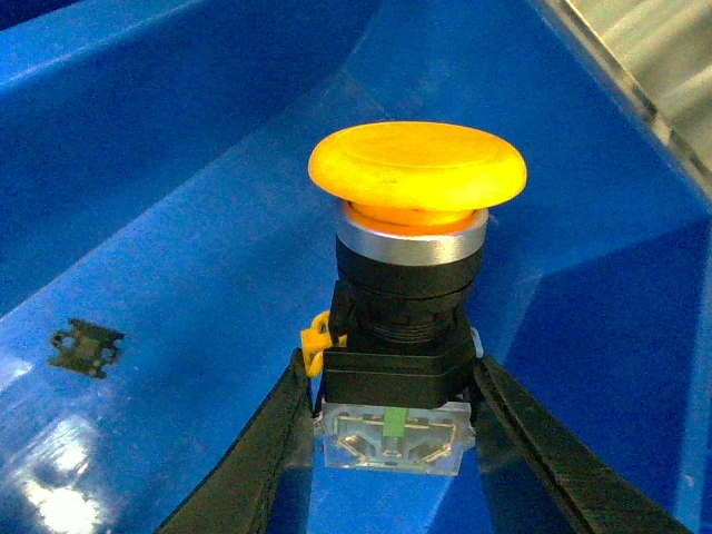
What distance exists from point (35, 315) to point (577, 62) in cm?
39.7

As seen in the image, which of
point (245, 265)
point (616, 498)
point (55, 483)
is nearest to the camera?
point (616, 498)

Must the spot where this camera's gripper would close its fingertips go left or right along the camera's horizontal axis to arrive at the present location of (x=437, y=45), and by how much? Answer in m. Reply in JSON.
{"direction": "right", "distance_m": 0.060}

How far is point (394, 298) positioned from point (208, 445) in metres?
0.237

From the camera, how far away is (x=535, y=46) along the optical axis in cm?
33.1

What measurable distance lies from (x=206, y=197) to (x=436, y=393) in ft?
0.930

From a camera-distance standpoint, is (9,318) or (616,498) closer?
(616,498)

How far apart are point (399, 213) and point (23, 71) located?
0.140 metres

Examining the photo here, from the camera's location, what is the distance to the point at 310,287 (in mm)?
345

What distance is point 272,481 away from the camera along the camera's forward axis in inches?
2.58

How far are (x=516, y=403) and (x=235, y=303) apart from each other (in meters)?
0.261

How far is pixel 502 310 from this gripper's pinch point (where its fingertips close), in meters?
0.350

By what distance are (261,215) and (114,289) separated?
11.9 centimetres

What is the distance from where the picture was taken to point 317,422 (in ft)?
0.313

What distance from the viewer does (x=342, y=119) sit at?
0.407 m

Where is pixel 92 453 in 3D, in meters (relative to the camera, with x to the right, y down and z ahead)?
(-0.146, 0.100, 0.243)

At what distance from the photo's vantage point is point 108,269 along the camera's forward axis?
0.279m

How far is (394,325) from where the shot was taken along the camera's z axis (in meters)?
0.088

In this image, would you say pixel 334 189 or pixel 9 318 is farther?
pixel 9 318

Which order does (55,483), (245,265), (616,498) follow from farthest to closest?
(245,265) → (55,483) → (616,498)

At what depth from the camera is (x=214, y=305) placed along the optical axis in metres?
0.306

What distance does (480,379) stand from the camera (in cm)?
8.7

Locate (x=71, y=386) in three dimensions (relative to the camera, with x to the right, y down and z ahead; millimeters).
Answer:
(-161, 65, 249)

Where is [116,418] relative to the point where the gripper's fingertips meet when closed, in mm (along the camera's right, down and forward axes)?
(-146, 62, 153)

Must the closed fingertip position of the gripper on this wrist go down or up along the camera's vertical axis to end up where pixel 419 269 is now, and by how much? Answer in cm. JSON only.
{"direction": "up", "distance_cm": 2.3}

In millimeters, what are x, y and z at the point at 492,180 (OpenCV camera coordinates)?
(23, -15, 74)
